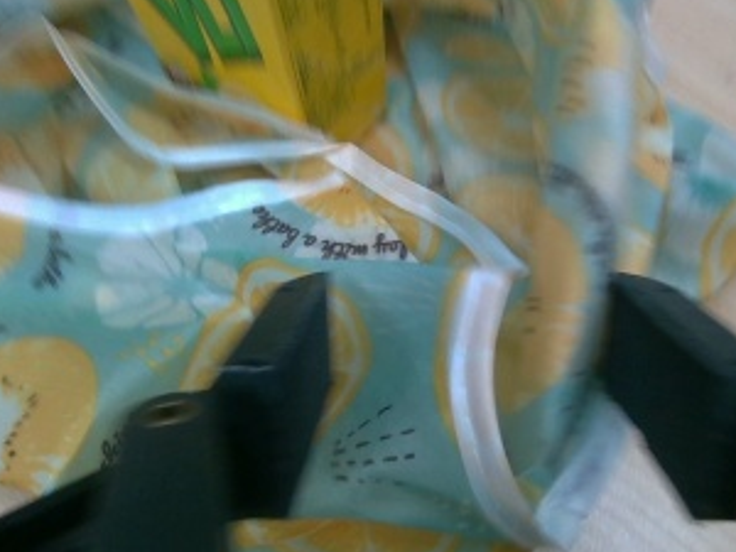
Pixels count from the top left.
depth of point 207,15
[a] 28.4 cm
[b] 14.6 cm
b
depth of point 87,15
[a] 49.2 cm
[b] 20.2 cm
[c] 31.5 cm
b
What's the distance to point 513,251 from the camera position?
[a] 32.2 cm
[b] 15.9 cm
b
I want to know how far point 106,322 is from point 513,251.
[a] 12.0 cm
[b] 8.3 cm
a
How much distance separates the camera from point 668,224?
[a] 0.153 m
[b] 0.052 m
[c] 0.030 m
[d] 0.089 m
a
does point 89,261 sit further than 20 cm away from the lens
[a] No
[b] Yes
a
